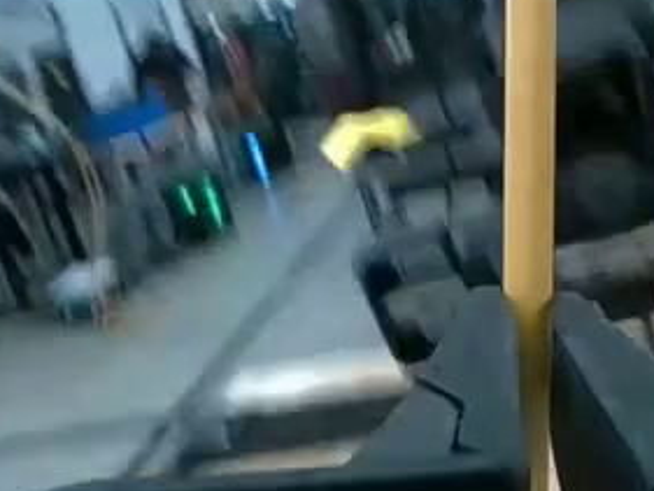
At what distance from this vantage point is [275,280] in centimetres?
397.2

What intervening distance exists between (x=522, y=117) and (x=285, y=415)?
2.217 feet

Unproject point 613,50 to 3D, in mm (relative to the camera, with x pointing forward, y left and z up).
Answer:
(229, -93, 63)

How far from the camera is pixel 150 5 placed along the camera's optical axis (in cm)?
491.9

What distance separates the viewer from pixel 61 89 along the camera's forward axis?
4894 millimetres

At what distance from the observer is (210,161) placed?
5.088 meters

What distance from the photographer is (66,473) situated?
8.917 feet

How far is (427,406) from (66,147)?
4.678m

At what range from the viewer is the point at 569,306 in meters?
0.096

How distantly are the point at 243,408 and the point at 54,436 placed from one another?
2.440 meters

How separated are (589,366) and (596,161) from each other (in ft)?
0.606

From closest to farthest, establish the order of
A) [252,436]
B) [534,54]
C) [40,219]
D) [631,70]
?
[534,54] < [631,70] < [252,436] < [40,219]

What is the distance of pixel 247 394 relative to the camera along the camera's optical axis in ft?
2.677

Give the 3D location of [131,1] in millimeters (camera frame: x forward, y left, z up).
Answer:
(4899, 1194, 1534)

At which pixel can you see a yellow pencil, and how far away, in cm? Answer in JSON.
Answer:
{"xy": [527, 110], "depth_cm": 9.6}

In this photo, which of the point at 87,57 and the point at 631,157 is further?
the point at 87,57

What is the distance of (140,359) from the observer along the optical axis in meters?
3.457

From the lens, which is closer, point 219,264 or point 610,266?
point 610,266
